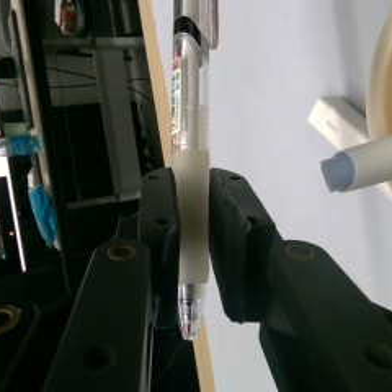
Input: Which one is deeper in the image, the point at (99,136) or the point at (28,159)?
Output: point at (99,136)
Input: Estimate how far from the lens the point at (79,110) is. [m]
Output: 1.62
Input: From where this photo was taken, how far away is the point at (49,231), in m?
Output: 1.09
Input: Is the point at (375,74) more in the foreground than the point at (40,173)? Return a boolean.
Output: true
